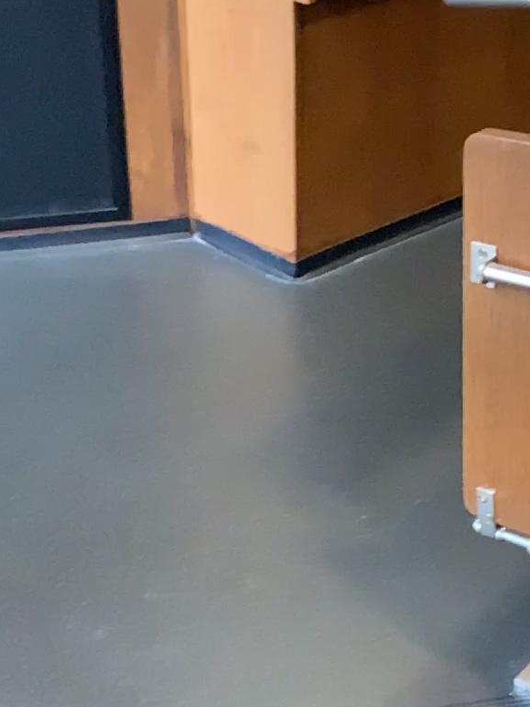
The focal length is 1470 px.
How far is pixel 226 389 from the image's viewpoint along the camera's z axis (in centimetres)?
214

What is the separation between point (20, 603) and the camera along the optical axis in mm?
1721

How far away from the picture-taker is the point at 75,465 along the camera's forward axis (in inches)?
77.7

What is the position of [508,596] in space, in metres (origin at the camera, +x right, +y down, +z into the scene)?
(0.28, 0.28, 1.69)

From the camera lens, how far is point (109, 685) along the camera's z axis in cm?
159

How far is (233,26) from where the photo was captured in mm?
2350

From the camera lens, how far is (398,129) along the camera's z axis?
251cm

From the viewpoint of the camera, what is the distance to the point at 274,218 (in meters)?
2.44

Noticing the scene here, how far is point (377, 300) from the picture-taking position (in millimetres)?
2365

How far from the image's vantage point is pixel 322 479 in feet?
6.32

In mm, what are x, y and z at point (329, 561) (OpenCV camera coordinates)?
(77, 246, 1772)
